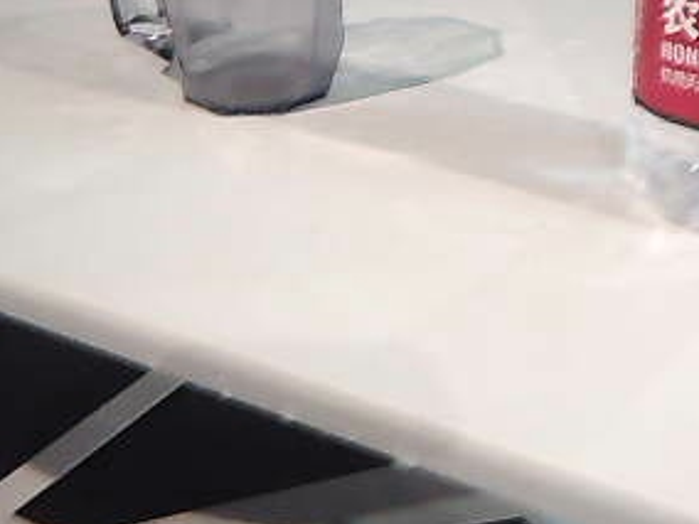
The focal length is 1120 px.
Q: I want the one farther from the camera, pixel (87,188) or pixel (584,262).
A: pixel (87,188)
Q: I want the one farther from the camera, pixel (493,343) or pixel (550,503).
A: pixel (493,343)
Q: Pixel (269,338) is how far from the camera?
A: around 12.7 in
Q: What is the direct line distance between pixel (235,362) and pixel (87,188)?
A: around 5.2 in
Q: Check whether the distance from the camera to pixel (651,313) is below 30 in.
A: yes
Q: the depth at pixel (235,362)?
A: around 12.3 in
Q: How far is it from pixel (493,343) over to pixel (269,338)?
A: around 2.5 in
